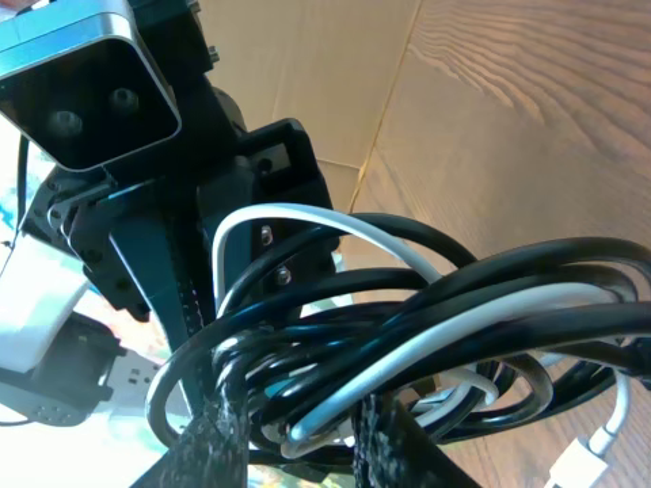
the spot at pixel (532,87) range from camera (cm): 42.7
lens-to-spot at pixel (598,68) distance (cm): 35.0
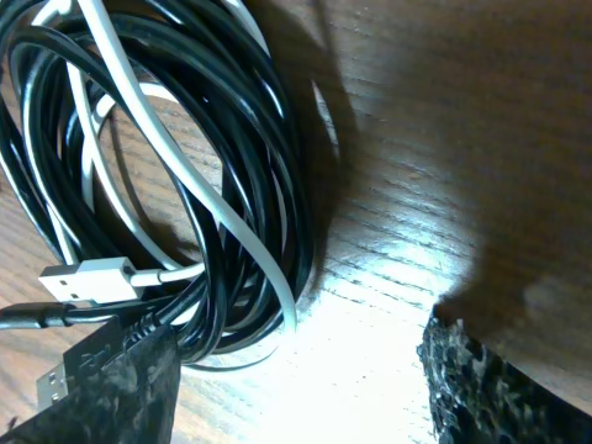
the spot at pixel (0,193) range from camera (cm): 14.4
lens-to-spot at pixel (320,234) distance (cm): 9.7
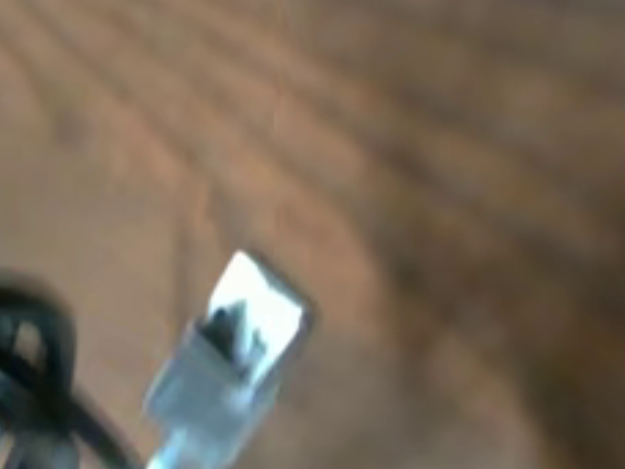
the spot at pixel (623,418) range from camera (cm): 13.2
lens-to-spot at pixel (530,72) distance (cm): 16.3
